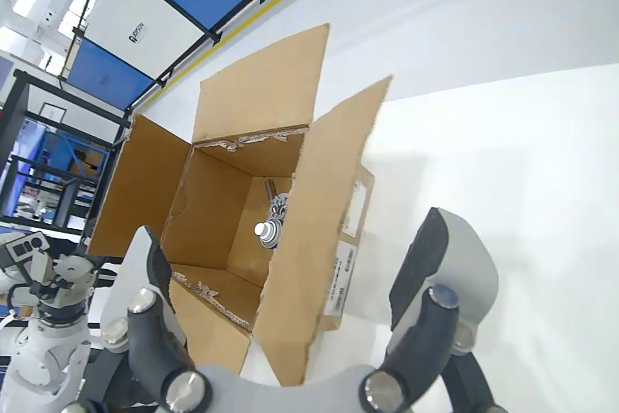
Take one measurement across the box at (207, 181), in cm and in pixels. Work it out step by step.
Real size ≈ 41.2 cm
Edge pixels: (118, 159), (363, 220)
Apparent size = √((363 − 118)² + (220 − 159)²) = 252 px
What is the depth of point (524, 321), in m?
0.248
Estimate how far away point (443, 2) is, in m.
1.089
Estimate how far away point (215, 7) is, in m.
2.391
